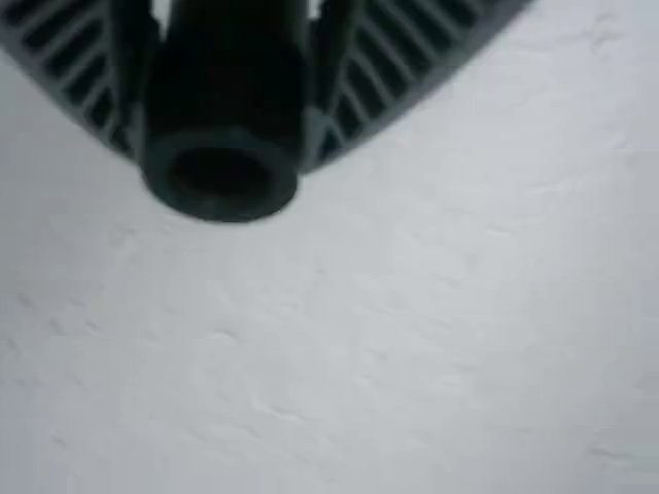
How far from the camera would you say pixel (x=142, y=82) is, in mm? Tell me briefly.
85 millimetres from the camera.
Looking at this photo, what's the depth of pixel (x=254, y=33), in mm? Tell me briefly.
84 millimetres from the camera.
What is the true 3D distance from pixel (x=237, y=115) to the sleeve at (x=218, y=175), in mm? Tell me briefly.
17 millimetres or so.
